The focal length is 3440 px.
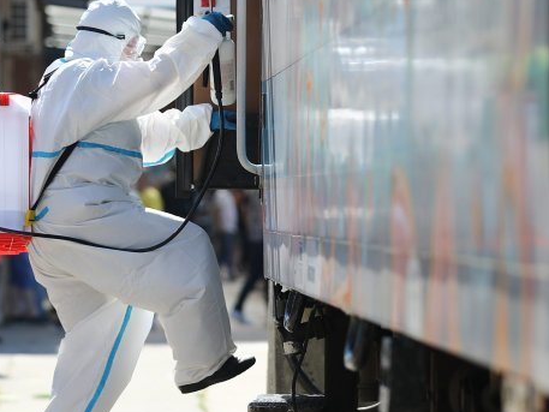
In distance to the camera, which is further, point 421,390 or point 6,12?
point 6,12

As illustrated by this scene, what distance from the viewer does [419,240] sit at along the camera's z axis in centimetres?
597

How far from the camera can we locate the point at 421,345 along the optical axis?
7270 millimetres

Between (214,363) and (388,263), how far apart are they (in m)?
4.97

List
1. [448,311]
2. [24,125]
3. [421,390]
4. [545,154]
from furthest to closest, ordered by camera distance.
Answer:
[24,125]
[421,390]
[448,311]
[545,154]

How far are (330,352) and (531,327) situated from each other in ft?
20.1

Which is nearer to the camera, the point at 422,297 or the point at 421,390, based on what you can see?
the point at 422,297

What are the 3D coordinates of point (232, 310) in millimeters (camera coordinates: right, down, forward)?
(-446, 1108, 36502)

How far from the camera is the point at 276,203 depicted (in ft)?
33.9

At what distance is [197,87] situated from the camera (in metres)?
13.2

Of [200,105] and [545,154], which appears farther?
[200,105]

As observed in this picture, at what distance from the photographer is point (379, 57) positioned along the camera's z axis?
22.3ft

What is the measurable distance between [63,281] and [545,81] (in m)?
7.56

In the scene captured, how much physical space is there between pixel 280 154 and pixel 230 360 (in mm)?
1591

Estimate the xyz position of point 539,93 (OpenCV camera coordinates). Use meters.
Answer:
(0.35, -0.15, 4.59)

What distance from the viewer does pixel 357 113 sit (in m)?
7.32

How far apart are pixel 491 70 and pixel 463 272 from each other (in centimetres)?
40

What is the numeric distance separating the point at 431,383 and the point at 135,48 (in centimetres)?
493

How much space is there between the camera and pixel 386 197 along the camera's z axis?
21.8 feet

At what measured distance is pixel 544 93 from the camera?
455 centimetres

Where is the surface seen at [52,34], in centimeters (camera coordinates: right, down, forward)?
(-326, -252, 5050)

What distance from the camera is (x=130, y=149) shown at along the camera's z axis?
11941mm

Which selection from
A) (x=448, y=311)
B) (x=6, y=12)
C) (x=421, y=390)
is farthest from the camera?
(x=6, y=12)
